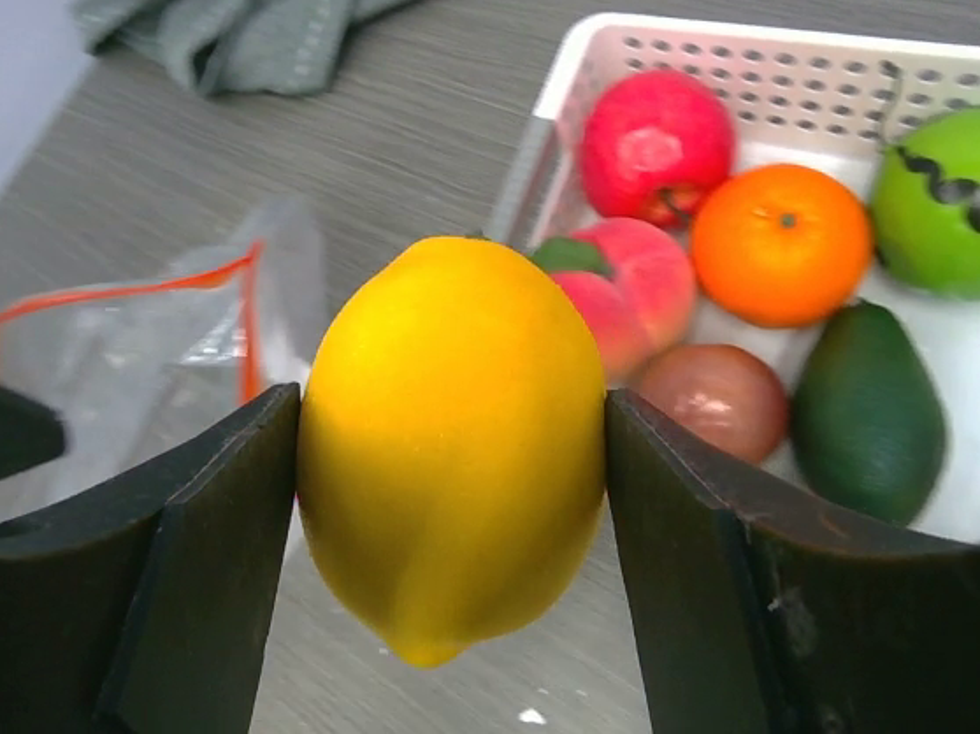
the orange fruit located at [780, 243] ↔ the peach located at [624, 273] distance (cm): 6.7
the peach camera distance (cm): 31.9
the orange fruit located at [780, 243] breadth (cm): 7.4
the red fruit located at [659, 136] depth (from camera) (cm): 32.5
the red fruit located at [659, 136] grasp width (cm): 7.3
